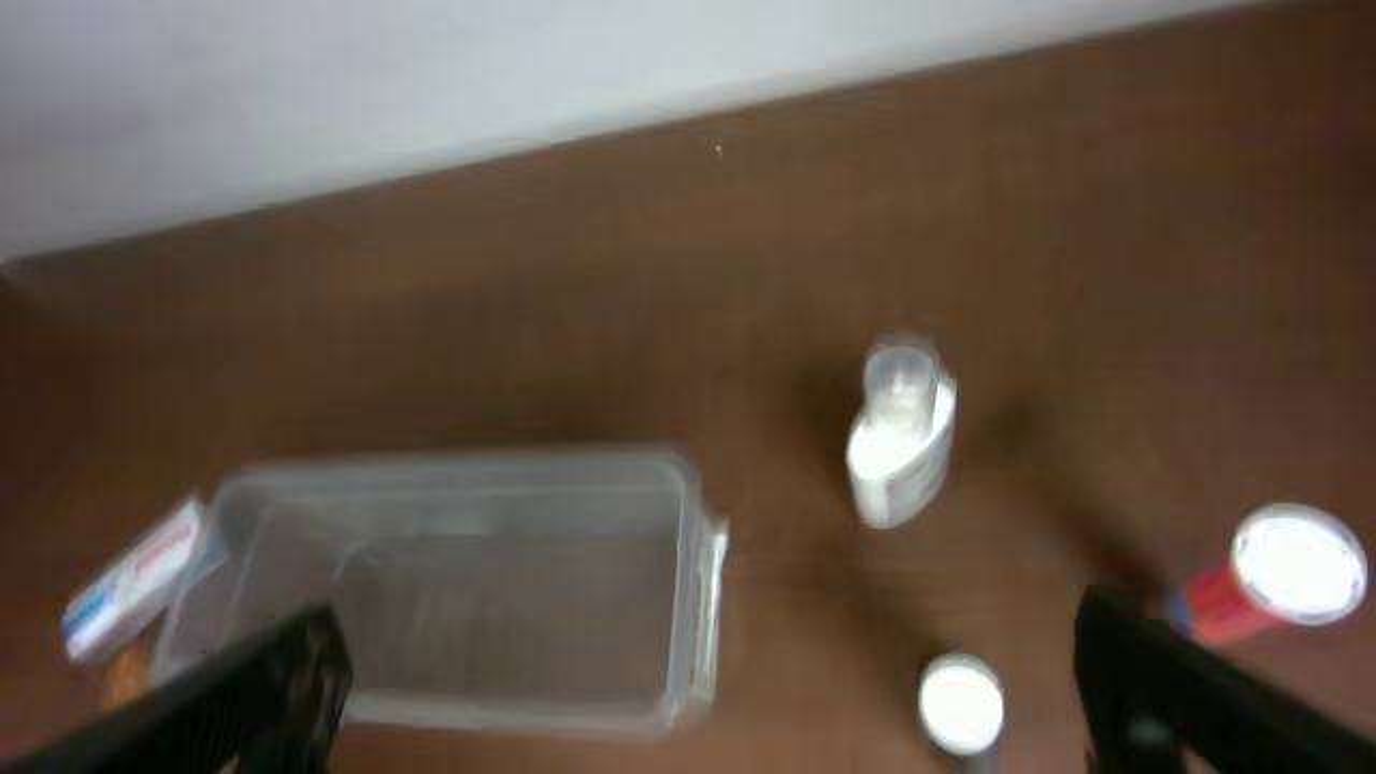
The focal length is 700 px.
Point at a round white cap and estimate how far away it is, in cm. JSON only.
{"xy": [962, 699], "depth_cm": 25.5}
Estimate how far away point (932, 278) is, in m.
0.46
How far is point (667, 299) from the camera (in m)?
0.52
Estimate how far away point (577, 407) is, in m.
0.50
